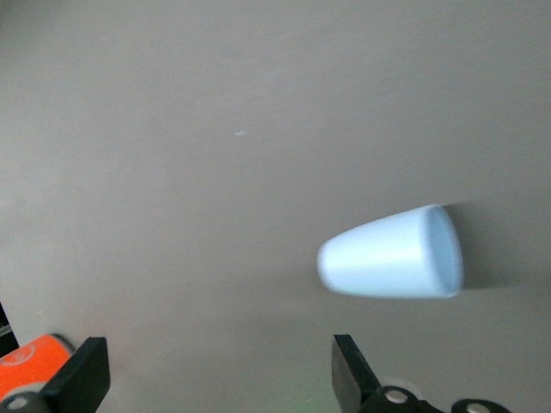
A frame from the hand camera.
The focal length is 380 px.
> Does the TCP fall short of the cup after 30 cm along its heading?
No.
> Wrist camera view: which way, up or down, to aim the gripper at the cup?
Up.
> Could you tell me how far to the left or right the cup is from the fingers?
Right 12.9 cm.
